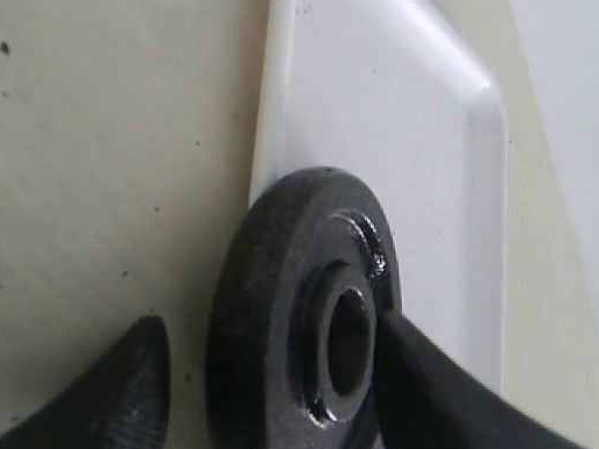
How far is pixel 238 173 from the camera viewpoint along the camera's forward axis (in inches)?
5.96

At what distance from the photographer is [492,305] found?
0.297 metres

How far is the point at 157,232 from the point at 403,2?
14.7 cm

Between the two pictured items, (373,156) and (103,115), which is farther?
(373,156)

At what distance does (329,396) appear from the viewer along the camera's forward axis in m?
0.139

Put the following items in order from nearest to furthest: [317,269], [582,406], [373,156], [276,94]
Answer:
[317,269] < [276,94] < [373,156] < [582,406]

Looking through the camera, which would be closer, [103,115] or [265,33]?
[103,115]

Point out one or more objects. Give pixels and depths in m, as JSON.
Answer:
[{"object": "white tray", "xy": [393, 120], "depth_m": 0.223}, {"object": "black plate", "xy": [254, 387], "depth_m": 0.118}]

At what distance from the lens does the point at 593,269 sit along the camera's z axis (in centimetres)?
50.5

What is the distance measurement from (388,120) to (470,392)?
147 mm

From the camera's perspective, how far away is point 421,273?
0.789 feet

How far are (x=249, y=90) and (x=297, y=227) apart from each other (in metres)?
0.049

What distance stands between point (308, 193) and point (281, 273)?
0.071ft

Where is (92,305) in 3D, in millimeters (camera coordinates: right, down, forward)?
(-42, 16, 115)

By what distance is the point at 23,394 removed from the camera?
0.338 feet

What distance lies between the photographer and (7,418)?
101mm

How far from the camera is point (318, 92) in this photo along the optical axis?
181 millimetres

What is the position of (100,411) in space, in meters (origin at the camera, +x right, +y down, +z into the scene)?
(-0.027, 0.026, 0.079)
